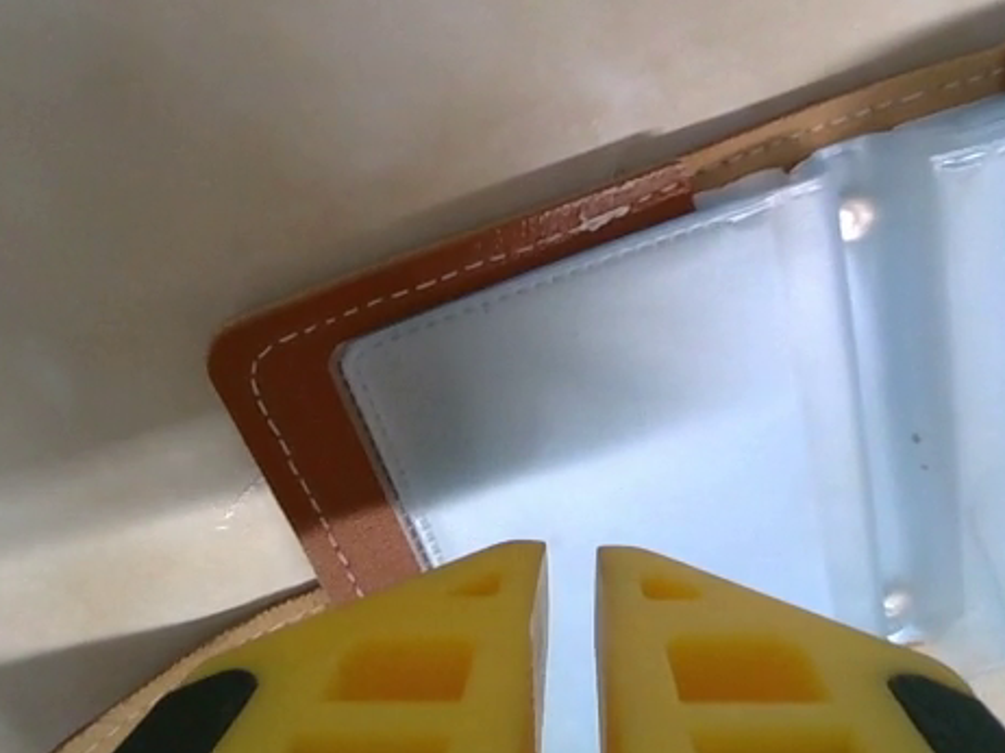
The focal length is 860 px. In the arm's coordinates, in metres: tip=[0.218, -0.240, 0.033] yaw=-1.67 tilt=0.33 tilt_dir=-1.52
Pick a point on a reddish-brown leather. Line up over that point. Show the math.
Reddish-brown leather: at (273, 375)
Going straight down, the gripper lands at: (530, 492)
Offset right in the image ≈ -0.029 m
Offset up in the image ≈ 0.020 m
Image right, in the arm's axes = (cos(yaw), sin(yaw)) = (cos(-1.67), sin(-1.67)) = (-0.099, -0.995)
Image up, in the arm's axes = (-sin(yaw), cos(yaw)) = (0.995, -0.099)
Move = offset right × image right + offset up × image up = -0.029 × (-0.099, -0.995) + 0.020 × (0.995, -0.099) = (0.023, 0.027) m
Target = tip + move = (0.218, -0.240) + (0.023, 0.027) = (0.241, -0.213) m
Distance to move = √(0.023² + 0.027²) = 0.035 m
Lined up already (within 0.02 m)? 0.035 ≥ 0.02, so no
